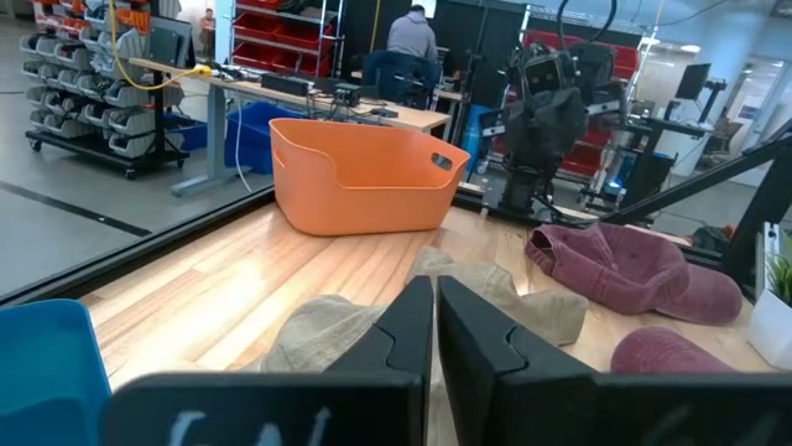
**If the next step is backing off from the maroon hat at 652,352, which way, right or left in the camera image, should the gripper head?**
left

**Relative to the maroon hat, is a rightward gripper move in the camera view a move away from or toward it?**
toward

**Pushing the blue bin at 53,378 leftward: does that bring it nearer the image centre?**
no

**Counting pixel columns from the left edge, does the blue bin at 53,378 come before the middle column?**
yes

